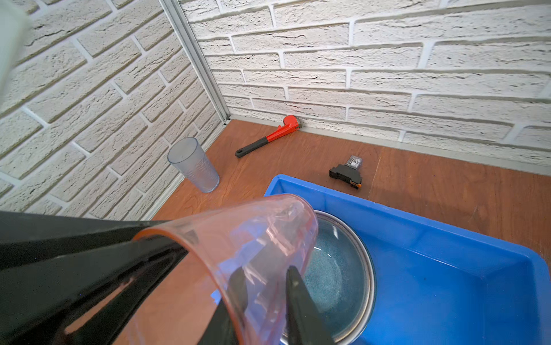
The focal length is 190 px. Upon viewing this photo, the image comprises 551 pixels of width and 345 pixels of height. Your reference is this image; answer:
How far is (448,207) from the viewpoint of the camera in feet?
1.203

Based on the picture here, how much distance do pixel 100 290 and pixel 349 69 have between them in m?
0.517

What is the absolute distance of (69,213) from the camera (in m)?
0.471

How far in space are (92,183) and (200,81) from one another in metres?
0.438

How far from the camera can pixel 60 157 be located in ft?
1.425

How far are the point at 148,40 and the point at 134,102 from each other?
0.532 ft

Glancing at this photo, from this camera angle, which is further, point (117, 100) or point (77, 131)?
point (117, 100)

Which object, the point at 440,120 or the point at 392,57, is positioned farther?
the point at 440,120

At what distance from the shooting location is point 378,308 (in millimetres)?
305

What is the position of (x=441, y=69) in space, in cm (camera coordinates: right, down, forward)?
(33.1, -17.2, 35.8)

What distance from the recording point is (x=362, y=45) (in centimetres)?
39.7

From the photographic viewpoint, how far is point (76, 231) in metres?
0.079

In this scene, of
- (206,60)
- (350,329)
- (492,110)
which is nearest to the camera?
(350,329)

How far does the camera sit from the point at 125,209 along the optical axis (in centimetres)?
58.1

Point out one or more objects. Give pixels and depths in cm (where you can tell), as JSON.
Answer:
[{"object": "dark blue bowl", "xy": [336, 269], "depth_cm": 28.0}, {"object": "clear pink tumbler", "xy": [253, 239]}]

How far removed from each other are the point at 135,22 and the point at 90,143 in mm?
309

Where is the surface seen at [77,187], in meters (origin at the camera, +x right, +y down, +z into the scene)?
(-0.455, 0.044, 0.471)

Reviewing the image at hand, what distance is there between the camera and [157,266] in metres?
0.104
